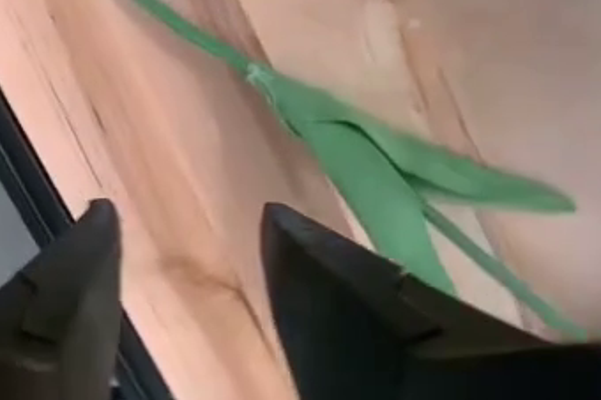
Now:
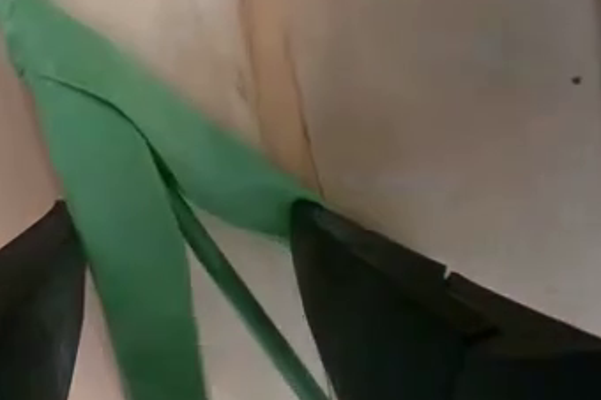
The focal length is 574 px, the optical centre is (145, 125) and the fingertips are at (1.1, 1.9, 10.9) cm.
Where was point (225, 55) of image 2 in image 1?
[402, 89]
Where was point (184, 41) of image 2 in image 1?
[374, 85]
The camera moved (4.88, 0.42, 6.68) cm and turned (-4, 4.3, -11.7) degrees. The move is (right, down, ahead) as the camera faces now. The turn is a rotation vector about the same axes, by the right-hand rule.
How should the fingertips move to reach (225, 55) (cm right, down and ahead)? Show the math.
In image 1: (402, 89)
Lens distortion: small
Corrected for the turn = (402, 89) rotated by (4, -4.3, 11.7) degrees = (359, 98)
Shift in x = 359 - 225 = 134 px
Pixels from centre = 359 - 145 = 214 px
Depth = (focal length * move right - pixels from centre * move ahead) / shift = (574 * 4.88 - 214 * 6.68) / 134 = (2801.12 - 1429.52) / 134 = 1371.6 / 134 = 10.2 cm
Right of the camera = (x - centre x) * depth / focal length = (225 - 145) * 10.2 / 574 = 1.4 cm
Down from the camera = (y - centre y) * depth / focal length = (55 - 125) * 10.2 / 574 = -1.2 cm
From the fingertips = (right, down, depth) - fingertips = (1.4, -1.2, 10.2) - (1.1, 1.9, 10.9) = (0.3, -3.1, -0.7) cm
Would the fingertips close on that exact spot? no
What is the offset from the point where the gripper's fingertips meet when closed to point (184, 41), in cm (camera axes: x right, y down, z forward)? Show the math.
In image 1: (374, 85)
Lens distortion: small
Corrected for the turn = (374, 85) rotated by (4, -4.3, 11.7) degrees = (334, 88)
Shift in x = 334 - 184 = 150 px
Pixels from centre = 334 - 145 = 189 px
Depth = (focal length * move right - pixels from centre * move ahead) / shift = (574 * 4.88 - 189 * 6.68) / 150 = (2801.12 - 1262.52) / 150 = 1538.6 / 150 = 10.3 cm
Right of the camera = (x - centre x) * depth / focal length = (184 - 145) * 10.3 / 574 = 0.7 cm
Down from the camera = (y - centre y) * depth / focal length = (41 - 125) * 10.3 / 574 = -1.5 cm
From the fingertips = (right, down, depth) - fingertips = (0.7, -1.5, 10.3) - (1.1, 1.9, 10.9) = (-0.4, -3.4, -0.6) cm
Would the fingertips close on that exact spot? no
